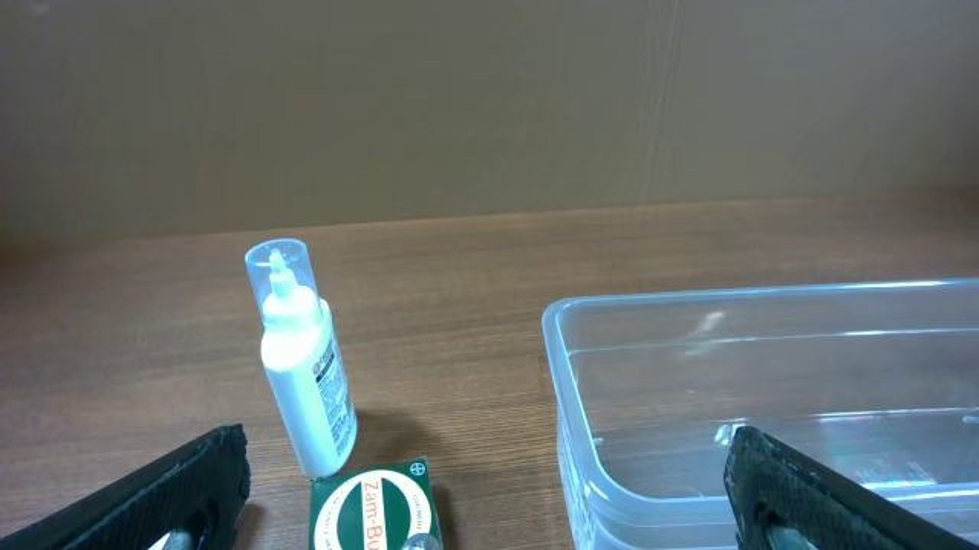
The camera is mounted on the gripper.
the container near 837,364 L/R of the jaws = right
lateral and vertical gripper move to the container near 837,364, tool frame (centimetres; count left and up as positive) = [-21.3, -11.0]
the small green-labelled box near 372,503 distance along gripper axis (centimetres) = 10.0
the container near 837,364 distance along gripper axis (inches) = 7.0
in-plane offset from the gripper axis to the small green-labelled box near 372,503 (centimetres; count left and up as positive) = [5.9, -13.7]
